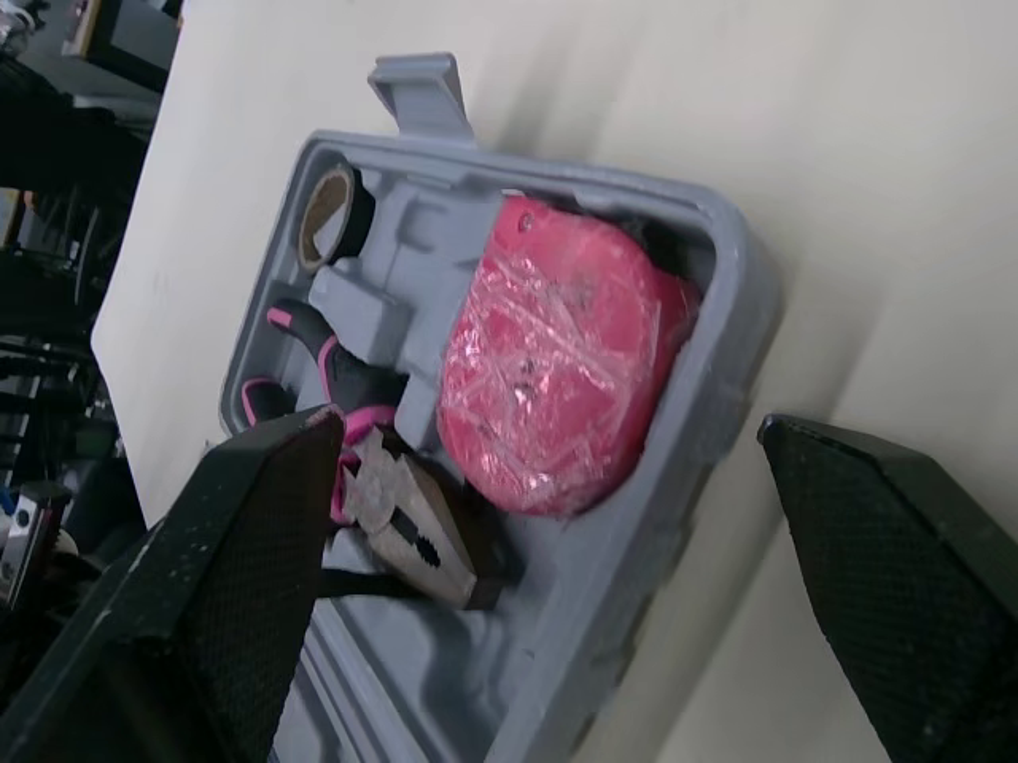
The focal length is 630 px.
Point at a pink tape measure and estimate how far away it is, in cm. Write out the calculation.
Pixel: (555, 367)
Endpoints: (500, 507), (612, 226)
Size in the image = √((612 − 500)² + (507 − 226)²) = 302 px
Physical size ≈ 5.7 cm
Distance = focal length × physical size / size in the image = 630 × 5.7 / 302 = 11.9 cm
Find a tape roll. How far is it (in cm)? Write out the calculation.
Pixel: (326, 207)
Endpoints: (320, 268), (354, 167)
Size in the image = √((354 − 320)² + (268 − 167)²) = 107 px
Physical size ≈ 3.7 cm
Distance = focal length × physical size / size in the image = 630 × 3.7 / 107 = 21.8 cm
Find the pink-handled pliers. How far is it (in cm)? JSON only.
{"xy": [404, 515], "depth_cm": 14.9}
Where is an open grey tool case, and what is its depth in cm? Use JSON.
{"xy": [734, 277], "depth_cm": 9.5}
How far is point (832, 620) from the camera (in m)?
0.081
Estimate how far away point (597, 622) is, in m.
0.105
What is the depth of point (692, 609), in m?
0.107
